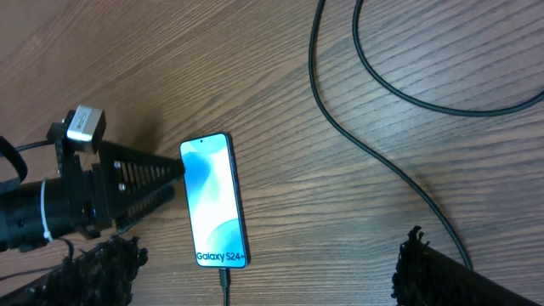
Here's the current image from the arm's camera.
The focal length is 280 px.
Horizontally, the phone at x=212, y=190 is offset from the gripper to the left.
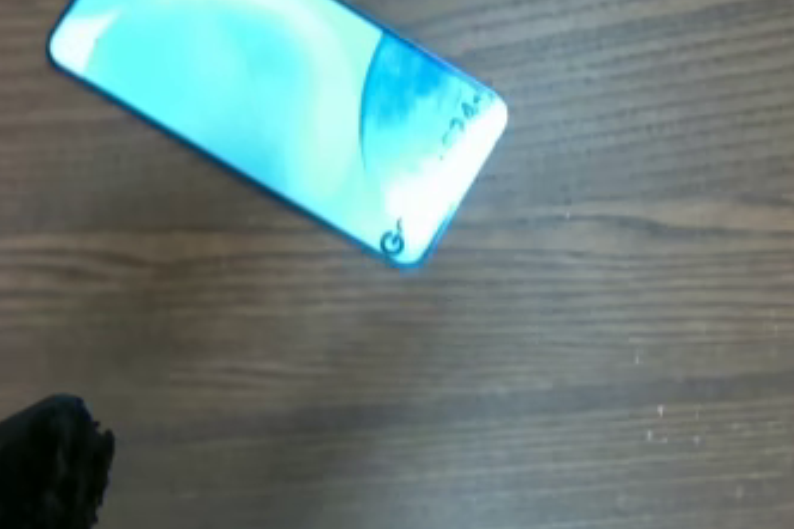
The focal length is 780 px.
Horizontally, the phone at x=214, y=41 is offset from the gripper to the left.
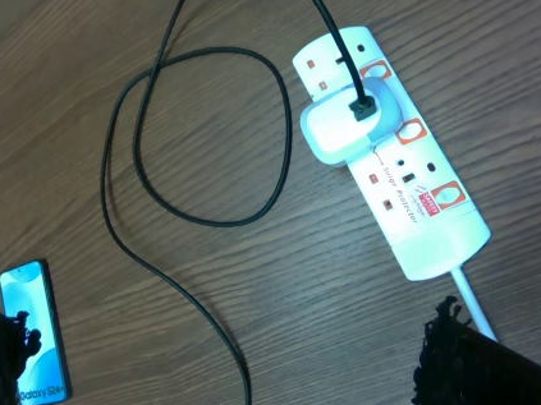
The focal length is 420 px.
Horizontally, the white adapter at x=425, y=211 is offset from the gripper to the right.
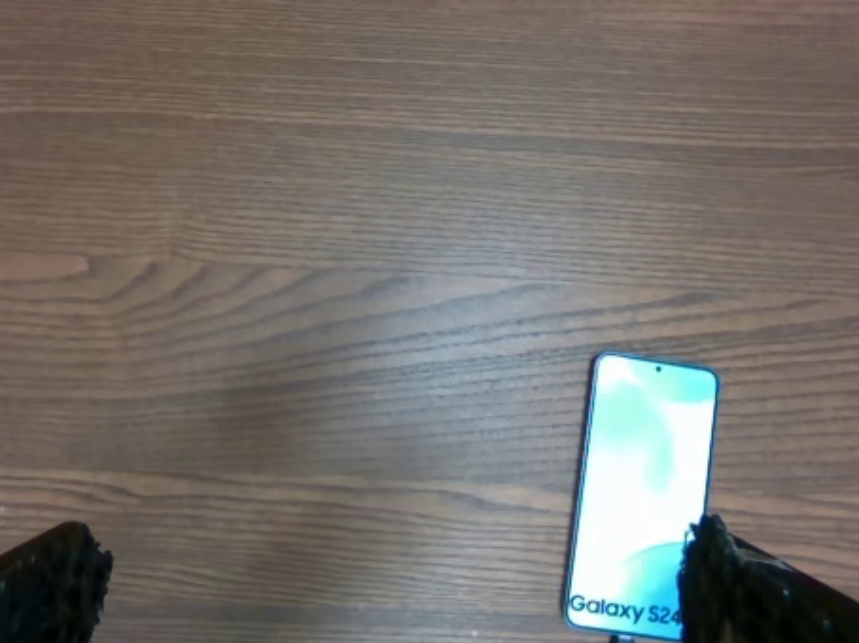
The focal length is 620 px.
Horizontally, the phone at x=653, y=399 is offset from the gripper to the right.
